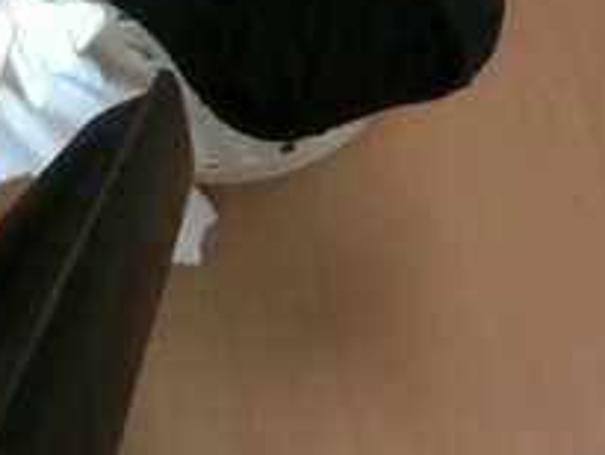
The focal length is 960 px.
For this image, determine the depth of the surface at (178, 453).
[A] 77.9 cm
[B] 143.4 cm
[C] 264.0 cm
[A] 77.9 cm

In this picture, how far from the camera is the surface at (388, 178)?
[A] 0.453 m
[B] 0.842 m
[B] 0.842 m

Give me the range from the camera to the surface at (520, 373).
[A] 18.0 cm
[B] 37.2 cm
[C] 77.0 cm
[C] 77.0 cm

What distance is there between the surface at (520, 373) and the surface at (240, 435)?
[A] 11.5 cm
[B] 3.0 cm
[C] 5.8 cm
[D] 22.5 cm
[D] 22.5 cm

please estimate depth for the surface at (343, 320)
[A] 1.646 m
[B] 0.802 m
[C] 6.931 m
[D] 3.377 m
[B] 0.802 m

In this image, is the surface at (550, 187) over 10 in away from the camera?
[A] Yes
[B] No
[A] Yes

